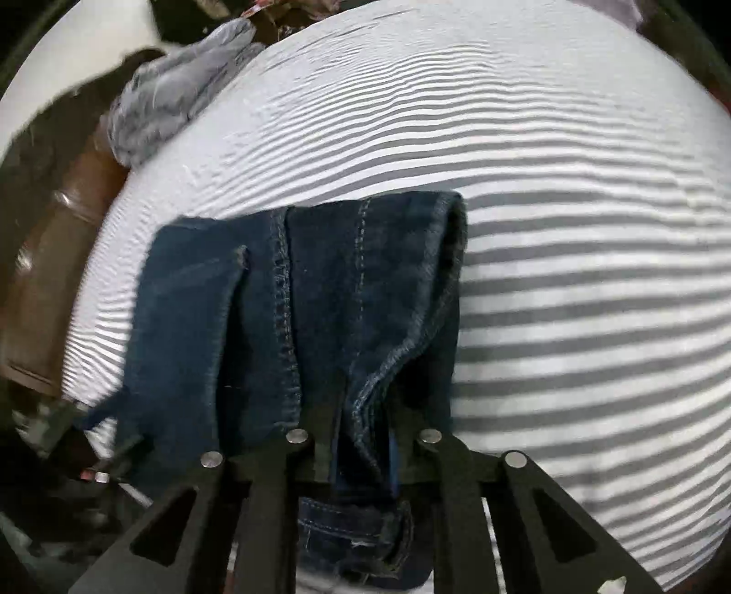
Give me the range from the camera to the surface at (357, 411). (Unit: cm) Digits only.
9.3
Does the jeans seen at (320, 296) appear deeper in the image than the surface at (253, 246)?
No
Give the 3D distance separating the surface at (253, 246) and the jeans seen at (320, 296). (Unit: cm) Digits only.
5.5
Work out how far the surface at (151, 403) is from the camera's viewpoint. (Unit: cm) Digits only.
16.6
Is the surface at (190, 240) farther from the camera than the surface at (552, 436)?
Yes
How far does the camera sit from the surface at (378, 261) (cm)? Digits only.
11.4
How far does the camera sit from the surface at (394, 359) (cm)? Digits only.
9.8
